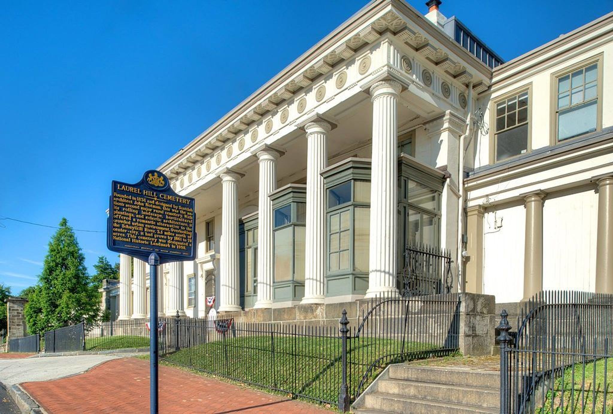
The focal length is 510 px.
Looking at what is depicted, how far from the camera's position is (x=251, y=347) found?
35.5ft

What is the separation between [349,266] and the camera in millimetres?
13992

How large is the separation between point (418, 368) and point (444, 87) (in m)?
9.89

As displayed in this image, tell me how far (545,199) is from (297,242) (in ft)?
24.7

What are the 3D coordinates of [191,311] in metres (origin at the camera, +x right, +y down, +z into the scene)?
(-6.39, 5.79, 28.31)

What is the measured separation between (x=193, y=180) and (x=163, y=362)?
11.2 metres

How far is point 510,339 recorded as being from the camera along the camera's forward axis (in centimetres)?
579

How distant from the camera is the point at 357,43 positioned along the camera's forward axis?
14180 mm

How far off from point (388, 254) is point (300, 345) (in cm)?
366

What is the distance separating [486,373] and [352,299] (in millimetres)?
6860

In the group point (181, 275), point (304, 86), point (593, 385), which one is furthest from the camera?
point (181, 275)

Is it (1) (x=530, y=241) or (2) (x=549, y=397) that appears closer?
(2) (x=549, y=397)

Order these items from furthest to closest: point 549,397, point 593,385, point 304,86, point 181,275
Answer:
point 181,275 > point 304,86 > point 549,397 > point 593,385

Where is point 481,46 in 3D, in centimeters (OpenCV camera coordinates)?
(620, -568, 1803)

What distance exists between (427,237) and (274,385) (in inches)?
285

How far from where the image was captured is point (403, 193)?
14125 mm

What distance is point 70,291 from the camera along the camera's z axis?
33.4 m

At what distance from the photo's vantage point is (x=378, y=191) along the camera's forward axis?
43.1ft

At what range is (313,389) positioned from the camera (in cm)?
852

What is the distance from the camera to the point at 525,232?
14250 millimetres

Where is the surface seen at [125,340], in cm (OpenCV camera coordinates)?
(-779, 575, 2200)

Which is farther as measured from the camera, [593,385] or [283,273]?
[283,273]
